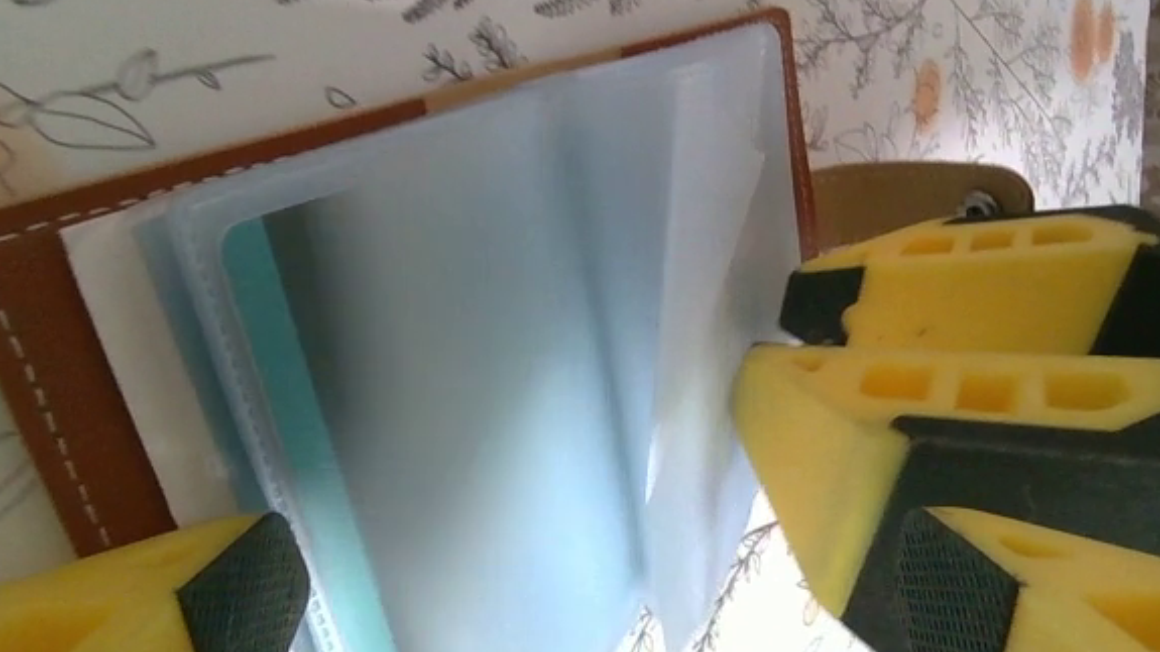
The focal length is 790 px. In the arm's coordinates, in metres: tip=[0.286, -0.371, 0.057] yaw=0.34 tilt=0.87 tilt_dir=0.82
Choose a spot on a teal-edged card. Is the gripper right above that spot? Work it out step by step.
Teal-edged card: pixel (293, 441)
Going straight down, the gripper lands at: (423, 474)
Gap right in the image ≈ -0.020 m
Gap up in the image ≈ 0.010 m
Image right, in the arm's axes = (cos(yaw), sin(yaw)) = (cos(0.34), sin(0.34)) = (0.943, 0.333)
Image up, in the arm's axes = (-sin(yaw), cos(yaw)) = (-0.333, 0.943)
Move = gap right × image right + gap up × image up = -0.020 × (0.943, 0.333) + 0.010 × (-0.333, 0.943) = (-0.022, 0.003) m
Target = tip + move = (0.286, -0.371) + (-0.022, 0.003) = (0.264, -0.368) m
Length of the move = √((-0.022)² + 0.003²) = 0.022 m
Lined up (within 0.02 m)? 0.022 ≥ 0.02, so no
